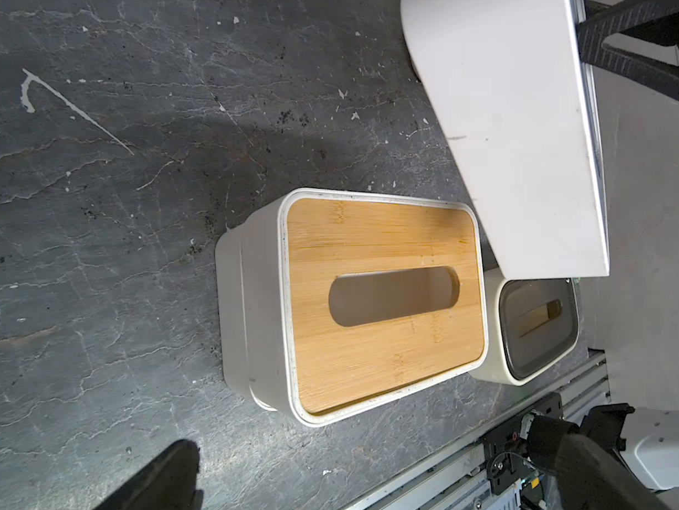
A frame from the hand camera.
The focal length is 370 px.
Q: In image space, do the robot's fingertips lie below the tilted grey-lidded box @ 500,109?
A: yes
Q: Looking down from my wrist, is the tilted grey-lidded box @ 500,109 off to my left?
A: no
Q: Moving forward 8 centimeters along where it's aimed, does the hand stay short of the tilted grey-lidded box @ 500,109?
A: yes
